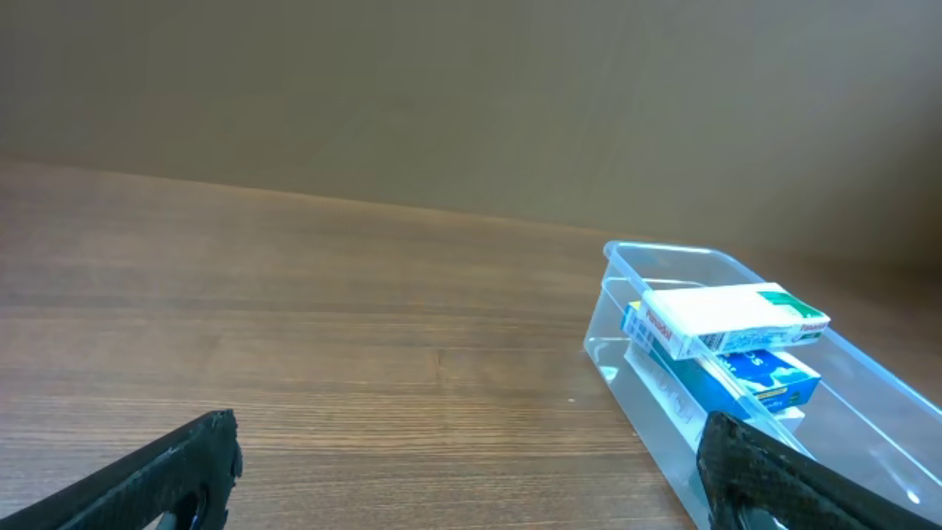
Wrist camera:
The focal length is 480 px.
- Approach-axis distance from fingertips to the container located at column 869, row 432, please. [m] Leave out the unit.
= 0.156
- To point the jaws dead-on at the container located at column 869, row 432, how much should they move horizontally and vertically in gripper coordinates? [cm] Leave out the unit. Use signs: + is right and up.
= (25.5, -15.7)
